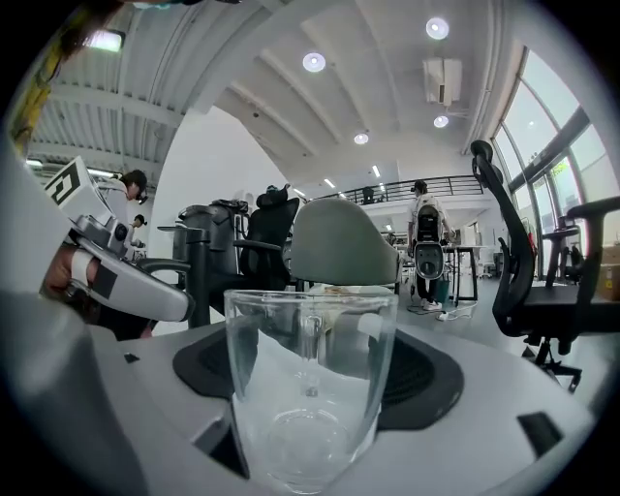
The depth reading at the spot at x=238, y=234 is 1.27 m.
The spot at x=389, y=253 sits 0.43 m from the camera.
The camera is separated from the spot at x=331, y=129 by 4.74 m.
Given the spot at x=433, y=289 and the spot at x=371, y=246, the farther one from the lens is the spot at x=433, y=289.
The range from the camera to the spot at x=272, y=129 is 4.60 m.
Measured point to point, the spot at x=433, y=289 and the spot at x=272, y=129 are 6.64 m apart.
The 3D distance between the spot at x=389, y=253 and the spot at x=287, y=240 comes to 0.67 m.
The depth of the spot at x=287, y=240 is 0.96 m.
